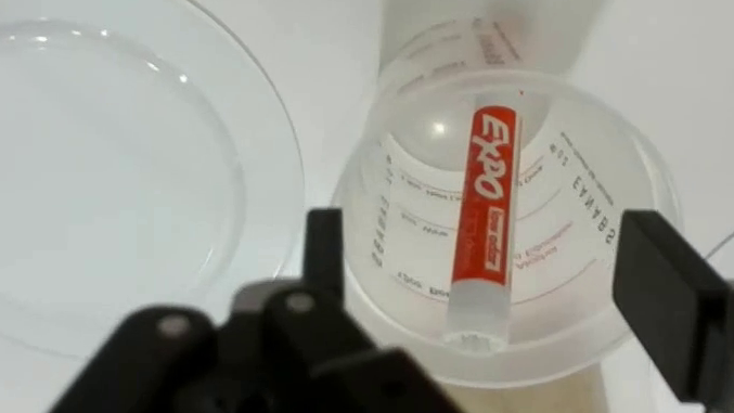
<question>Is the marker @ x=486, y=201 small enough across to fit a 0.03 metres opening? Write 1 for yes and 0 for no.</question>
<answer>1</answer>
